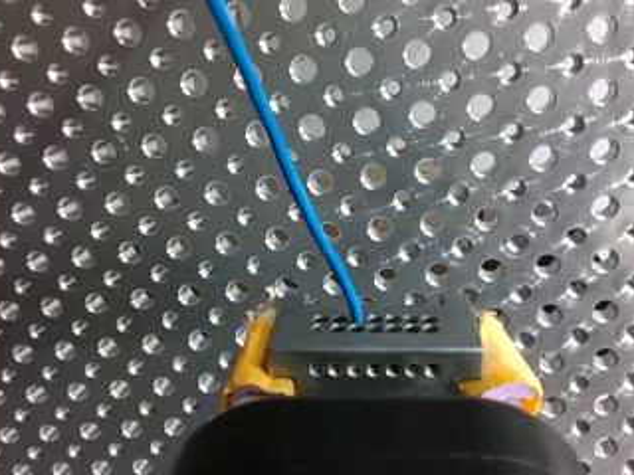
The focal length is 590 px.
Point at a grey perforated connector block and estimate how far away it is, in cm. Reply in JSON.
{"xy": [401, 355], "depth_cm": 11.3}
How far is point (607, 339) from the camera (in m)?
0.228
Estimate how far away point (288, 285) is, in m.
0.238
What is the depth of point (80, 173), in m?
0.229
